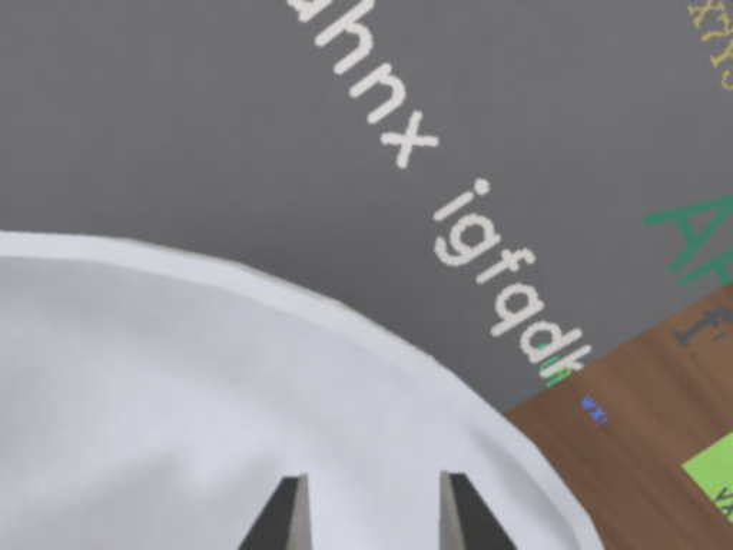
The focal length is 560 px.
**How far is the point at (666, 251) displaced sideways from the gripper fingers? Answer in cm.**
Close to 6.3 centimetres right.

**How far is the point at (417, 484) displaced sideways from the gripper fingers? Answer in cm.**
Close to 1.0 centimetres right.

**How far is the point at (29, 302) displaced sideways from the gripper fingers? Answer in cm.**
Close to 6.1 centimetres left.

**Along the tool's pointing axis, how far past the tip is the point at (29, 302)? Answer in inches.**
0.9 inches along the approach axis.

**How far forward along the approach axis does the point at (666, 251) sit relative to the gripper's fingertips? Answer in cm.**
Roughly 4.3 centimetres.

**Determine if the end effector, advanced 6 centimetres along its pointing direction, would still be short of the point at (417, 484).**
no

